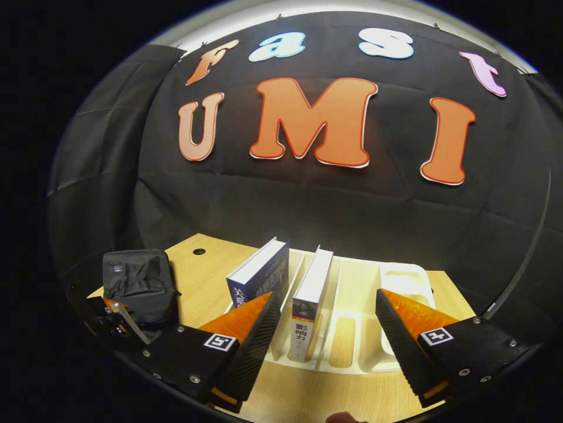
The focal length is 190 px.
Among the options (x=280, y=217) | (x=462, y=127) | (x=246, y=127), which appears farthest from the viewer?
(x=280, y=217)

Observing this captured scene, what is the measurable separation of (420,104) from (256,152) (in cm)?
49.6

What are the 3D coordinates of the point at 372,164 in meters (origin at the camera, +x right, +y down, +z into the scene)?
(0.228, -0.139, 0.426)

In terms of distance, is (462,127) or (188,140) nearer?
(462,127)

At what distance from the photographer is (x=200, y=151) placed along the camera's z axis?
637 mm

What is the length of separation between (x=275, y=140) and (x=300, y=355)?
56.5cm

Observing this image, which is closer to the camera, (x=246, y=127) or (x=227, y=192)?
(x=246, y=127)

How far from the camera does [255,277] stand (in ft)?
0.710

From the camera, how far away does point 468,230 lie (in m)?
0.359

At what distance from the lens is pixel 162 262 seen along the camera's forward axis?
473 millimetres

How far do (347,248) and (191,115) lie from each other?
825 millimetres

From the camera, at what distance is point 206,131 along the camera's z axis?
594mm

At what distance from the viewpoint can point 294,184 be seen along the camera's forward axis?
54.2 centimetres

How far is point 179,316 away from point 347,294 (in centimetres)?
41.8

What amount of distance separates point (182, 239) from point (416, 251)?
104.7 centimetres

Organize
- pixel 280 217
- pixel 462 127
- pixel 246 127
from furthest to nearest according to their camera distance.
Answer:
pixel 280 217 → pixel 246 127 → pixel 462 127

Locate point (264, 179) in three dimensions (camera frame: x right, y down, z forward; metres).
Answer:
(-0.054, -0.112, 0.576)

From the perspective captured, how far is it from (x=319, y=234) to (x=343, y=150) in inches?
11.95

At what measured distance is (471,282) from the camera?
393mm

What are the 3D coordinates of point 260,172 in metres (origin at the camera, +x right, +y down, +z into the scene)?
(-0.070, -0.136, 0.573)

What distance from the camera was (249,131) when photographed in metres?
0.530

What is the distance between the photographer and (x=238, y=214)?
26.97 inches

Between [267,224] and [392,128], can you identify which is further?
[267,224]
